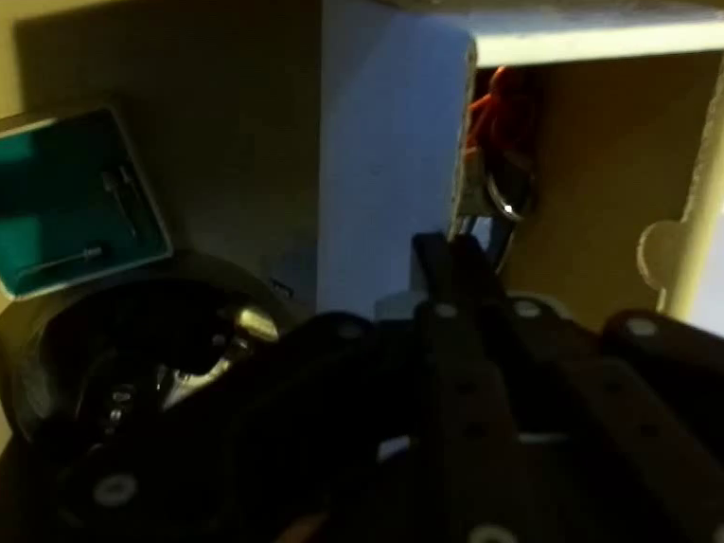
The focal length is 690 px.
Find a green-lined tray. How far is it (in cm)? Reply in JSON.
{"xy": [49, 192], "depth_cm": 27.8}
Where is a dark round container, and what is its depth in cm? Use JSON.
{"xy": [134, 362], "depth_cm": 31.4}
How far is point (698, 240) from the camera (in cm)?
25.3
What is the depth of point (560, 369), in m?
0.102
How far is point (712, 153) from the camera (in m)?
0.241
